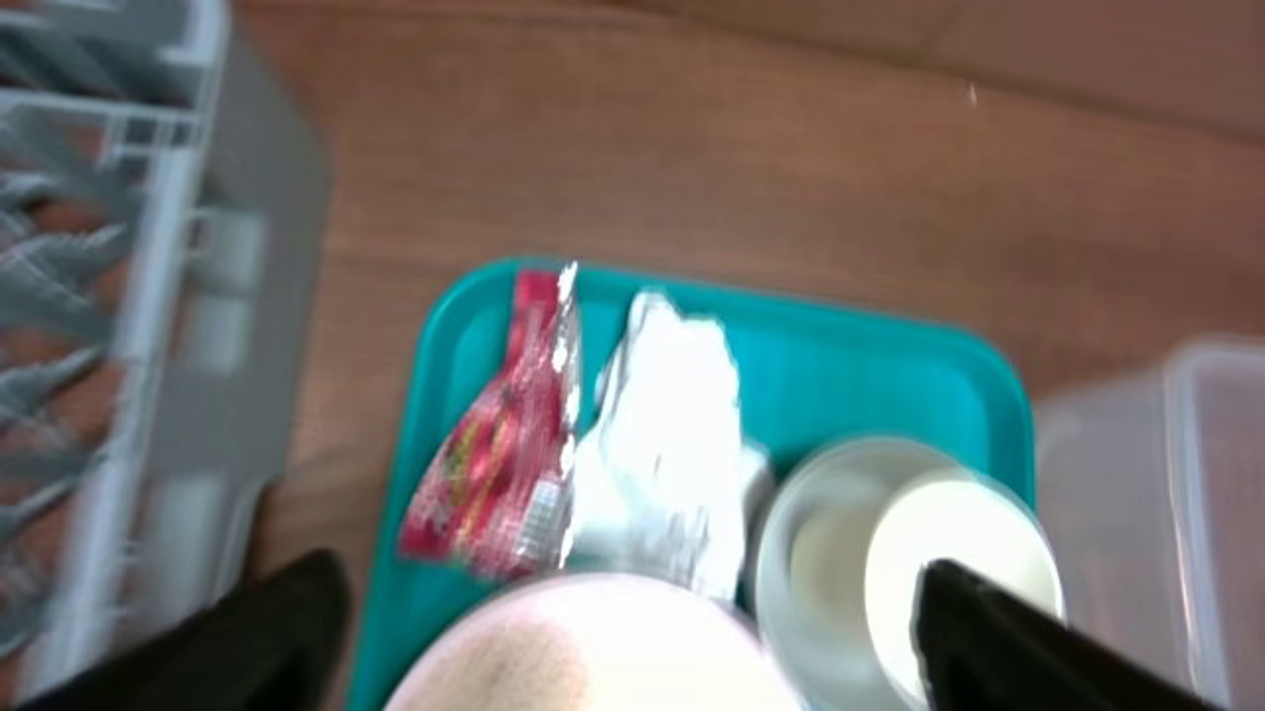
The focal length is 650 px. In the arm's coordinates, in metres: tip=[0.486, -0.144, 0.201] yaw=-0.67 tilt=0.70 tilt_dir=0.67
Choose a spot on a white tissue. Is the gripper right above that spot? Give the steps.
White tissue: at (653, 445)
Where the gripper would land: (547, 527)
Error right in the picture ≈ 0.044 m
Error up in the picture ≈ 0.035 m
Picture right, in the arm's axes = (cos(yaw), sin(yaw)) = (cos(-0.67), sin(-0.67)) = (0.784, -0.621)
Picture up, in the arm's axes = (-sin(yaw), cos(yaw)) = (0.621, 0.784)
Move = error right * picture right + error up * picture up = 0.044 * (0.784, -0.621) + 0.035 * (0.621, 0.784) = (0.056, 0.000) m
Target = tip + move = (0.486, -0.144) + (0.056, 0.000) = (0.542, -0.144) m
Distance to move = sqrt(0.056^2 + 0.000^2) = 0.056 m
Lined up (within 0.02 m)? 0.056 >= 0.02, so no
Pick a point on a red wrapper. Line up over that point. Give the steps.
Red wrapper: at (505, 423)
Where the gripper would land: (547, 527)
Error right in the picture ≈ -0.019 m
Error up in the picture ≈ 0.044 m
Picture right, in the arm's axes = (cos(yaw), sin(yaw)) = (cos(-0.67), sin(-0.67)) = (0.784, -0.621)
Picture up, in the arm's axes = (-sin(yaw), cos(yaw)) = (0.621, 0.784)
Move = error right * picture right + error up * picture up = -0.019 * (0.784, -0.621) + 0.044 * (0.621, 0.784) = (0.012, 0.046) m
Target = tip + move = (0.486, -0.144) + (0.012, 0.046) = (0.498, -0.098) m
Distance to move = sqrt(0.012^2 + 0.046^2) = 0.048 m
Lined up before moving (within 0.02 m)? 0.048 >= 0.02, so no
